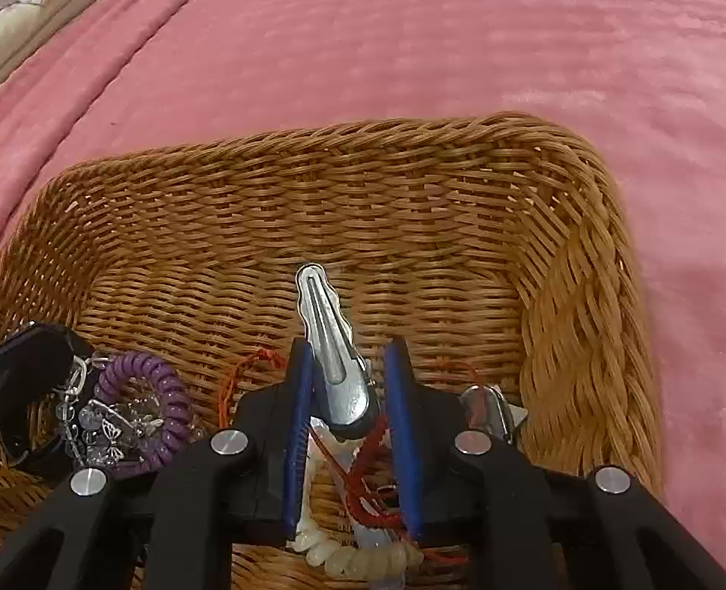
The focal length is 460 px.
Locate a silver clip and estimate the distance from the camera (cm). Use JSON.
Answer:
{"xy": [328, 349], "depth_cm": 13.1}

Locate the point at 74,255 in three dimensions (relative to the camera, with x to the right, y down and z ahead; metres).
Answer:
(-0.169, -0.019, 0.232)

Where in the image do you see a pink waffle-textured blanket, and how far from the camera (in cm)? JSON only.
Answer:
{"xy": [502, 5], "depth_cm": 32.4}

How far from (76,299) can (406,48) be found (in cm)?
28.7

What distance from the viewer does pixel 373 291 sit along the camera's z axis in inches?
7.70

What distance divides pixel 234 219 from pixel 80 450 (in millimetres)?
125

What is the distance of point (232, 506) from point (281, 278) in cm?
14.6

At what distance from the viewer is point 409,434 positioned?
89 millimetres

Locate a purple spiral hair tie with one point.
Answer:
(141,408)

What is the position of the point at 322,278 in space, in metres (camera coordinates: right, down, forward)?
(-0.013, -0.005, 0.142)

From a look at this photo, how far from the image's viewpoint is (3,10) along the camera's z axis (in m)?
0.456

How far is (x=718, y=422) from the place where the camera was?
5.28 inches

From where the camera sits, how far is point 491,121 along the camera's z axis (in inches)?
6.28

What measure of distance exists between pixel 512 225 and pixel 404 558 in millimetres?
124

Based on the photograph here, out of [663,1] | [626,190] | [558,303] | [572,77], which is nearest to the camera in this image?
[558,303]

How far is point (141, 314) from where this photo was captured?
0.711 feet

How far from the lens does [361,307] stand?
19.2 cm

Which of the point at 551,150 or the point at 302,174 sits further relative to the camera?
the point at 302,174

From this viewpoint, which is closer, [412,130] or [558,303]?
[558,303]

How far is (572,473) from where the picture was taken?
0.365 ft
